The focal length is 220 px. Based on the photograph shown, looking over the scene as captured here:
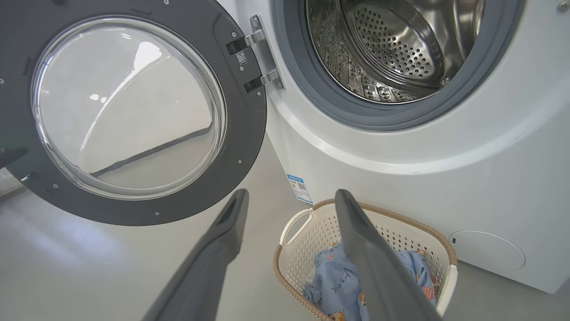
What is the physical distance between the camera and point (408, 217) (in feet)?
1.35

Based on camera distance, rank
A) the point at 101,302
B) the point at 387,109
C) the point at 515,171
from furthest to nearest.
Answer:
the point at 101,302, the point at 387,109, the point at 515,171

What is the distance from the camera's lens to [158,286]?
0.61 meters

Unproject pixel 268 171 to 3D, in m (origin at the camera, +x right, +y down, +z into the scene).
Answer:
(-0.058, 0.043, 0.888)

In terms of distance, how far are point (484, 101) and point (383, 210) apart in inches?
9.82

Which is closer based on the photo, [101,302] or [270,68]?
[270,68]

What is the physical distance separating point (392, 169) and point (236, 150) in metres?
0.30

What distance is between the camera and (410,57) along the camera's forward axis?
509 millimetres

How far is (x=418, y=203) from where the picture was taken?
375 millimetres

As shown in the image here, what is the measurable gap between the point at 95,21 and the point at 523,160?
0.56 m

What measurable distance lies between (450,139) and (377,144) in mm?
108

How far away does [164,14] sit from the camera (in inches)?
12.12

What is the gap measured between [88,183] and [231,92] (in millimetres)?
273

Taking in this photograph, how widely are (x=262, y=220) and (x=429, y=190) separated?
472 mm

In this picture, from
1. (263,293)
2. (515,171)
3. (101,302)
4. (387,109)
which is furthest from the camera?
(101,302)

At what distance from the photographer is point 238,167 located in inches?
18.36

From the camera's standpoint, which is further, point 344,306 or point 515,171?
point 344,306

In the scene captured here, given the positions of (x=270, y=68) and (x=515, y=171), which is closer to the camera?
(x=515, y=171)

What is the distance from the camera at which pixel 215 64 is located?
0.36 metres

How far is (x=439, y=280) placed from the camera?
30.6 cm

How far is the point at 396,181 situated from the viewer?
378 millimetres

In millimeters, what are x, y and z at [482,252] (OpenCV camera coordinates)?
(329, 150, 346)

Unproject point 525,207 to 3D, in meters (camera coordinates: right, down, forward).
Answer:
(0.304, 0.058, 0.258)
